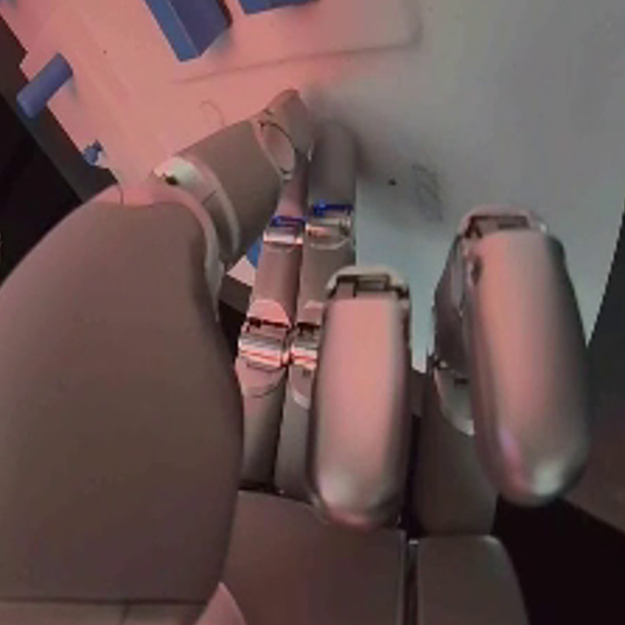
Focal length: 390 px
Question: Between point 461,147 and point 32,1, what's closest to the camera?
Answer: Comparing point 461,147 with point 32,1, the nearer to the camera is point 461,147.

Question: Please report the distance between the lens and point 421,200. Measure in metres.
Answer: Looking through the camera, point 421,200 is about 0.130 metres away.

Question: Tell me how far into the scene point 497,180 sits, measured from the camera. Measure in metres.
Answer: In camera coordinates, point 497,180 has a depth of 0.105 metres.

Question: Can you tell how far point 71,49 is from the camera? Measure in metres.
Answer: Point 71,49 has a depth from the camera of 0.170 metres.

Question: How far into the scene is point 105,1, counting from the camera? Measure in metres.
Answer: The distance from the camera to point 105,1 is 0.140 metres.

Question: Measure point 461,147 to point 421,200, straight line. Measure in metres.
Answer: The distance separating point 461,147 and point 421,200 is roughly 0.027 metres.

